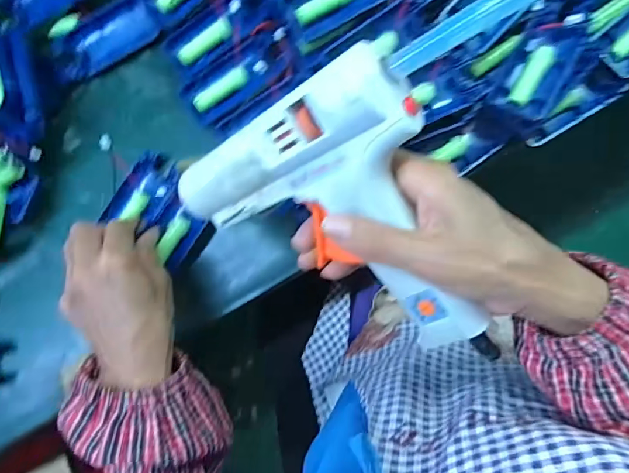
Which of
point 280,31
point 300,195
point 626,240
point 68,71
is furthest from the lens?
point 626,240

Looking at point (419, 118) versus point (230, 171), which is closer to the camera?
point (419, 118)

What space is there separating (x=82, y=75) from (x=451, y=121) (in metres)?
0.33

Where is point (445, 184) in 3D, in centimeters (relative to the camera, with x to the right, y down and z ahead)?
(6.5, -2.6, 21.2)

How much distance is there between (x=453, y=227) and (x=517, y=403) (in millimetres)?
145

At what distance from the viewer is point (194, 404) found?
1.085 ft

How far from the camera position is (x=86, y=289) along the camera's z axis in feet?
1.01

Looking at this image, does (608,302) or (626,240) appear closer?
(608,302)

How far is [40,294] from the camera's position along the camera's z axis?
418mm

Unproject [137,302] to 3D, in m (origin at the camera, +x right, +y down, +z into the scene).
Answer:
(-0.125, 0.046, 0.314)

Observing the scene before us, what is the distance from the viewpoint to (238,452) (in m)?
1.10

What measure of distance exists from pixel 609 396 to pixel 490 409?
71mm

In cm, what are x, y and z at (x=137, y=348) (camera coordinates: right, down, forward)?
(-12.3, 7.8, 31.1)

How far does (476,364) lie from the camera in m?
0.36

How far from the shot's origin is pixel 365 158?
21.1 centimetres

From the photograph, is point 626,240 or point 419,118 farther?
point 626,240

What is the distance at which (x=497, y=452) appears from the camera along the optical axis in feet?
0.71

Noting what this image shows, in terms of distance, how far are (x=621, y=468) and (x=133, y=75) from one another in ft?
1.45

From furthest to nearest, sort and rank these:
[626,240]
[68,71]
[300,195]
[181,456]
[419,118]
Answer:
[626,240] → [68,71] → [181,456] → [300,195] → [419,118]

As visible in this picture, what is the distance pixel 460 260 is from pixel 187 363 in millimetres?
227

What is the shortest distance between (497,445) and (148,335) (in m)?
0.23

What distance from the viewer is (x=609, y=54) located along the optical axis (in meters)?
0.33

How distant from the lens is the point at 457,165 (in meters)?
0.36
